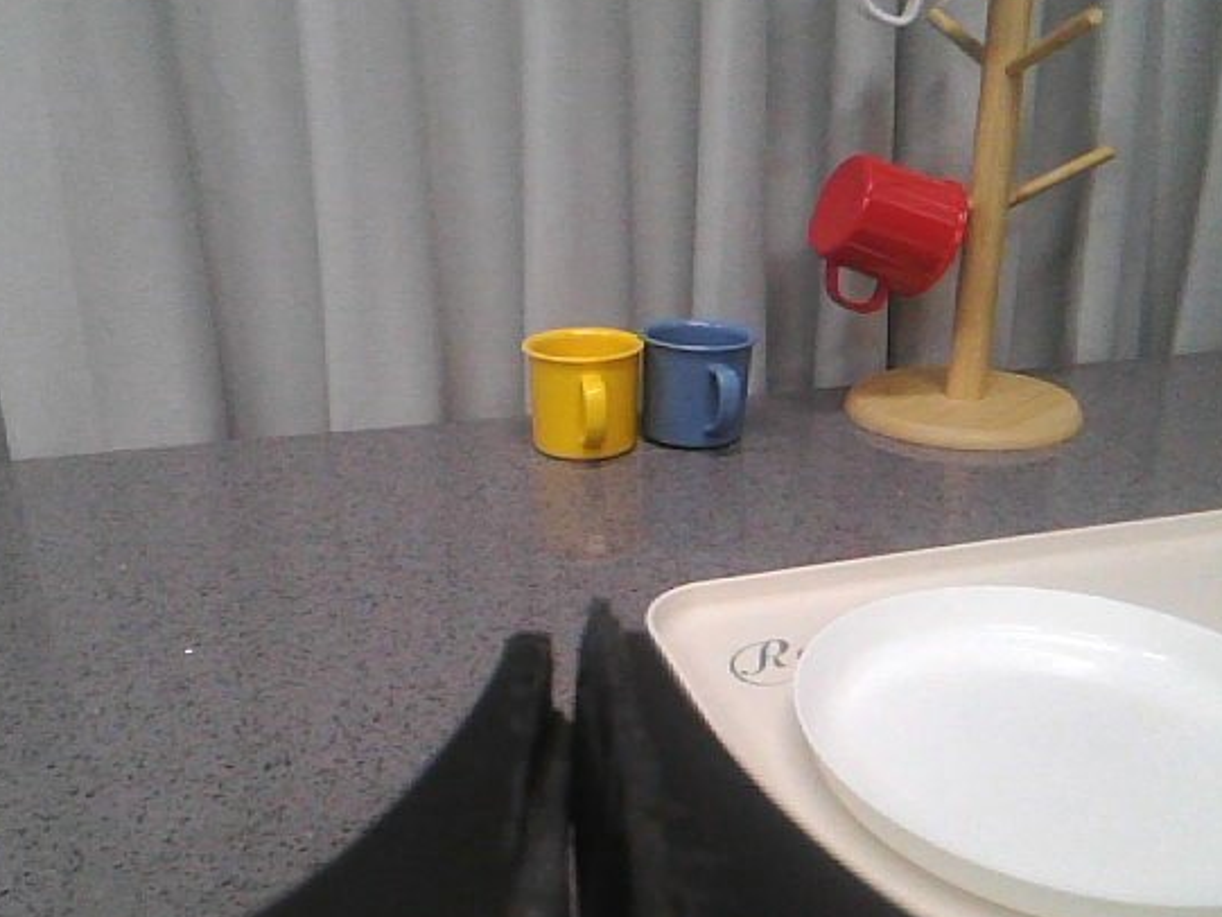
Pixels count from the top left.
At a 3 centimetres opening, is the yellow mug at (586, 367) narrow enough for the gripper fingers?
No
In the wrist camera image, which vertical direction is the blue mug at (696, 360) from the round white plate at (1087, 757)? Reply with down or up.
Up
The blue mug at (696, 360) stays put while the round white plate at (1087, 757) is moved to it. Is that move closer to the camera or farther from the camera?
Farther
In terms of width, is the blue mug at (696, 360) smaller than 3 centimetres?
No
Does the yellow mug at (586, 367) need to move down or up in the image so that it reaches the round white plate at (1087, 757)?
Down
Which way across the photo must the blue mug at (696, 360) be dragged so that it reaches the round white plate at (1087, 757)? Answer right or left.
Right
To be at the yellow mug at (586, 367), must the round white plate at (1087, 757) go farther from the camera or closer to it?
Farther
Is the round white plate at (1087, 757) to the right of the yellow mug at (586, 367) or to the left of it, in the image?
Right
